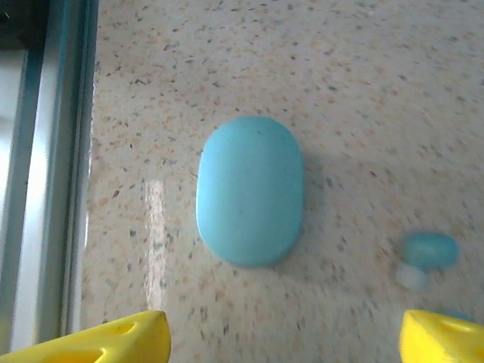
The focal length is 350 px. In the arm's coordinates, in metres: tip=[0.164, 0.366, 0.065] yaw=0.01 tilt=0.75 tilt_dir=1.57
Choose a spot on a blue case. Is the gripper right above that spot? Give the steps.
Blue case: pixel (250, 190)
Spot straight below the gripper: (282, 320)
Offset right in the picture ≈ -0.012 m
Offset up in the picture ≈ 0.047 m
Picture right, in the arm's axes = (cos(yaw), sin(yaw)) = (cos(0.01), sin(0.01)) = (1.000, 0.010)
Picture up, in the arm's axes = (-sin(yaw), cos(yaw)) = (-0.010, 1.000)
Move = offset right × picture right + offset up × picture up = -0.012 × (1.000, 0.010) + 0.047 × (-0.010, 1.000) = (-0.012, 0.047) m
Goal = tip + move = (0.164, 0.366) + (-0.012, 0.047) = (0.152, 0.413) m
Length of the move = √((-0.012)² + 0.047²) = 0.049 m
Lined up (within 0.02 m)? 0.049 ≥ 0.02, so no
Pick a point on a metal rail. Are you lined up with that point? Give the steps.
Metal rail: pixel (41, 157)
Spot straight below the gripper: (282, 320)
Offset right in the picture ≈ -0.112 m
Offset up in the picture ≈ 0.072 m
Picture right, in the arm's axes = (cos(yaw), sin(yaw)) = (cos(0.01), sin(0.01)) = (1.000, 0.010)
Picture up, in the arm's axes = (-sin(yaw), cos(yaw)) = (-0.010, 1.000)
Move = offset right × picture right + offset up × picture up = -0.112 × (1.000, 0.010) + 0.072 × (-0.010, 1.000) = (-0.113, 0.071) m
Goal = tip + move = (0.164, 0.366) + (-0.113, 0.071) = (0.051, 0.437) m
Length of the move = √((-0.113)² + 0.071²) = 0.133 m
Lined up (within 0.02 m)? 0.133 ≥ 0.02, so no
